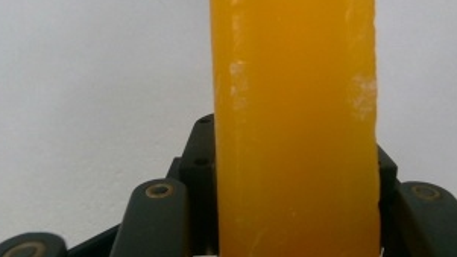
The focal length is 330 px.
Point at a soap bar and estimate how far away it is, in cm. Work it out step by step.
Position in the image: (295, 92)
Endpoints: (217, 150), (375, 146)
Apparent size = sqrt((375 - 217)**2 + (150 - 146)**2) = 158 px
True size ~ 3.6 cm
Depth = focal length * true size / apparent size = 330 * 3.6 / 158 = 7.5 cm
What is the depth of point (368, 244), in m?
0.075
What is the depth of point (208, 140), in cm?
9.8
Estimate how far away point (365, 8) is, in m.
0.073
